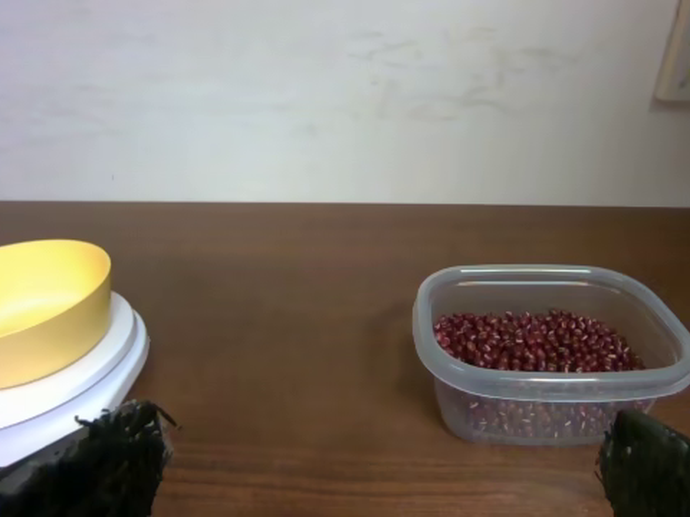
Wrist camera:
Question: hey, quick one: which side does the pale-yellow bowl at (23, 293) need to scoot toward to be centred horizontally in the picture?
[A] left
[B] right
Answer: [B] right

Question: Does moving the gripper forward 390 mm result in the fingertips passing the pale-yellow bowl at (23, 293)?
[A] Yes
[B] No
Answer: [A] Yes

